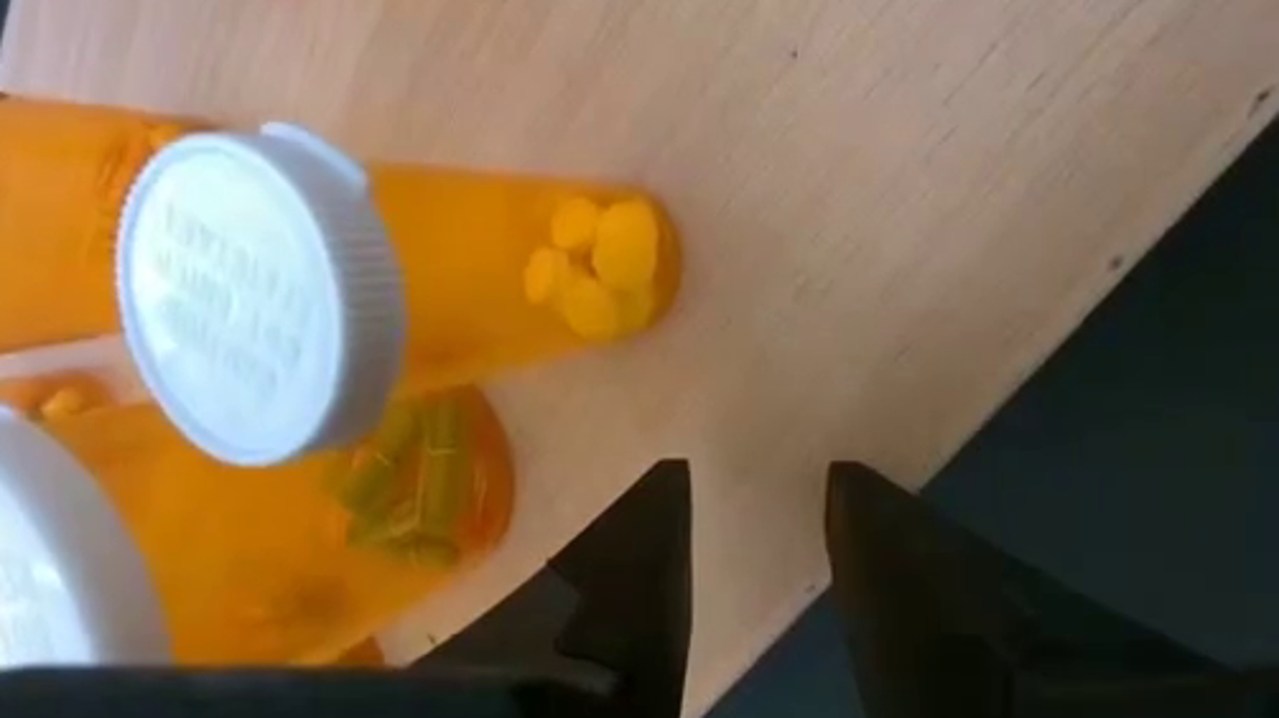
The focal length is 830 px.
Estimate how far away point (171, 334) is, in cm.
6.5
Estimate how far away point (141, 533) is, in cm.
8.0
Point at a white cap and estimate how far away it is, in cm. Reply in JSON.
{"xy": [258, 281], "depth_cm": 6.0}
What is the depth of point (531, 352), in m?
0.089
